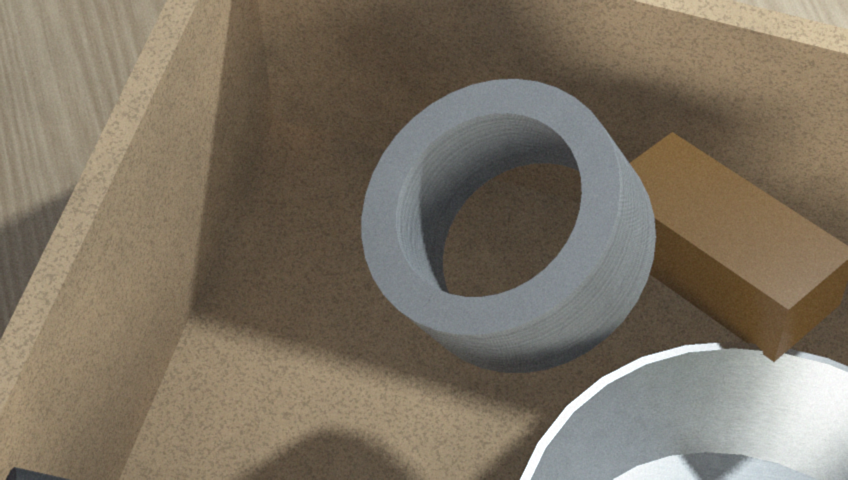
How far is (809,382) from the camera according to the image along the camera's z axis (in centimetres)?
65.4

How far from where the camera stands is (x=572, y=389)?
773 mm

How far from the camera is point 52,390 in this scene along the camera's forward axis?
24.85 inches

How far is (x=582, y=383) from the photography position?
775 mm

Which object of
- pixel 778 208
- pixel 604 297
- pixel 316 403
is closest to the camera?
pixel 604 297

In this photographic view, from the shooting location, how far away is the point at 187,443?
75.9 centimetres

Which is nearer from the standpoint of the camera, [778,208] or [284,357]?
[778,208]

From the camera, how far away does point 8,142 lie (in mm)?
844

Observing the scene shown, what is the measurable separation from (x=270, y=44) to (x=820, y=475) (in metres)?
0.32

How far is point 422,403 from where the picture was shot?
76.9 centimetres

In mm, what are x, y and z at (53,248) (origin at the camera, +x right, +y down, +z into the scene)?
(-139, 3, 618)

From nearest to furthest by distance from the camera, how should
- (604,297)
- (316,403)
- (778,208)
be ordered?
(604,297), (778,208), (316,403)

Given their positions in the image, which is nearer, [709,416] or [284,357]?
[709,416]

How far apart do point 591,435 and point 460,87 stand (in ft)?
0.70

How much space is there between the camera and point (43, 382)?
2.031 feet

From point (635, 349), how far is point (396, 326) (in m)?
0.12

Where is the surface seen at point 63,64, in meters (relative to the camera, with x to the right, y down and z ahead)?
(-0.190, -0.093, 0.868)

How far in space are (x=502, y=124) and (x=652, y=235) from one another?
7.3 cm

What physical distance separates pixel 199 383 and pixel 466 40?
8.02 inches

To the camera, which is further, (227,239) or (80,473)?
(227,239)

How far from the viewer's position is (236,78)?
760 millimetres

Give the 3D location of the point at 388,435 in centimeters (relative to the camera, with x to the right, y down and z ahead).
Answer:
(-1.6, 9.0, 76.1)
